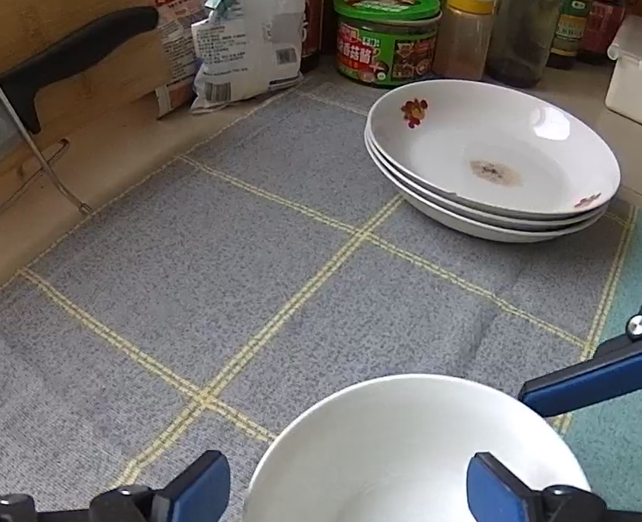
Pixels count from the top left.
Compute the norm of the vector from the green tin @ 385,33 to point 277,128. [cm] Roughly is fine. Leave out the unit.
14
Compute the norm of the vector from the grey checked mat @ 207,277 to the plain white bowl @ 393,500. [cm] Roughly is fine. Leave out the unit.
19
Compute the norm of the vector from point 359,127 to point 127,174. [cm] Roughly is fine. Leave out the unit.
19
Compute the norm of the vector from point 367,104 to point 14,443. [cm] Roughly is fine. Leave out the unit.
40
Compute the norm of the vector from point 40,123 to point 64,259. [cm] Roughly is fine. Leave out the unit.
9
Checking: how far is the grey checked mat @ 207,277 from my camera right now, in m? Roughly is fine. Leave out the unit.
0.32
